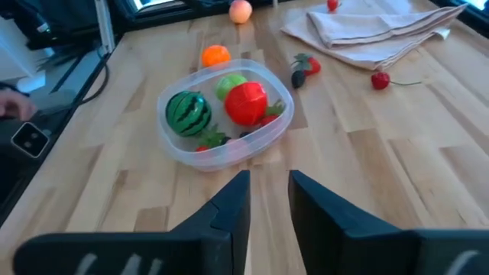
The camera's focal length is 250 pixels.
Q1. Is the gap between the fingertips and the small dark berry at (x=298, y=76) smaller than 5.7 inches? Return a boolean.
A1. False

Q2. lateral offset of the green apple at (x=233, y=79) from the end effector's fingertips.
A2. For the green apple at (x=233, y=79): 1.4 inches left.

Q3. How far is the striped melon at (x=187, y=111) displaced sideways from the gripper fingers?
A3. From here, 3.4 inches left.

